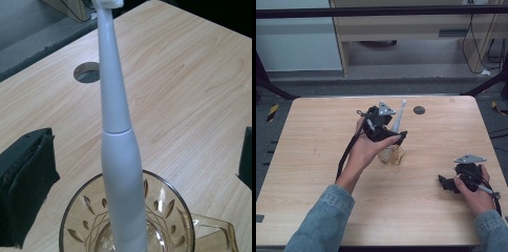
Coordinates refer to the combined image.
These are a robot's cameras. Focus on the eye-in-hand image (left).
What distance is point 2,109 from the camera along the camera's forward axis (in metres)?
0.319

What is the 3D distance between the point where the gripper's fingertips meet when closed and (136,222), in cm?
6.0

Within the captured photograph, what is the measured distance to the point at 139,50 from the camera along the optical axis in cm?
38.6

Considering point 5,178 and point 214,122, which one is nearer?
point 5,178

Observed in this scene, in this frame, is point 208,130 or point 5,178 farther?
point 208,130

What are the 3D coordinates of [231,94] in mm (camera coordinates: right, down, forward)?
(148, -43, 320)

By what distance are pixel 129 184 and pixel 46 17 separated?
178.5cm

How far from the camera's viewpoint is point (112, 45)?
4.02 inches

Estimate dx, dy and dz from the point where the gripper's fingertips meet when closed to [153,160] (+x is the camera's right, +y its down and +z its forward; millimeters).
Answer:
(24, 32, 152)

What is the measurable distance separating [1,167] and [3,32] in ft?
5.797

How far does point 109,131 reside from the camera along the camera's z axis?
0.116 m

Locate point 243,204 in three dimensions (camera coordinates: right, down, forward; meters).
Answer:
(0.120, 0.080, 0.233)

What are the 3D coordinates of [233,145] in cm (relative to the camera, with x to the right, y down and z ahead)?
(12.9, 2.3, 27.3)

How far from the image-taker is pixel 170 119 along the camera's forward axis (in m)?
0.299

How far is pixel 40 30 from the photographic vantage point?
151.0 centimetres

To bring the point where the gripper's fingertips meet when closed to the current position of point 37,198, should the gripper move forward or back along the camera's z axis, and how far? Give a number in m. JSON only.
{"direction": "back", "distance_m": 0.032}

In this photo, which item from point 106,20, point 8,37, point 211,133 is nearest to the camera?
point 106,20

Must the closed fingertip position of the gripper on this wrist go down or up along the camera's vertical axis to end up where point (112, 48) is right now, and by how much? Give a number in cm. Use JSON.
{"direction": "up", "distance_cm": 4.2}

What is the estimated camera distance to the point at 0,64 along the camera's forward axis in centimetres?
132.4

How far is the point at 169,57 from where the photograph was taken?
372 mm

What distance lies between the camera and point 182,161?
26.4 cm

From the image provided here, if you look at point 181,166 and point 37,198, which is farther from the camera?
point 181,166

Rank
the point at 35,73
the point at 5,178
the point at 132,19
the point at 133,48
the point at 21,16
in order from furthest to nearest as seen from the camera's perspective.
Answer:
the point at 21,16
the point at 132,19
the point at 133,48
the point at 35,73
the point at 5,178

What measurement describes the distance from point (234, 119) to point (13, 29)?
166.4 centimetres

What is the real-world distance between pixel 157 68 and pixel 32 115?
19.6 centimetres

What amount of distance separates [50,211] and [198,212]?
152mm

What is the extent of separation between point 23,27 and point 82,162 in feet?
5.236
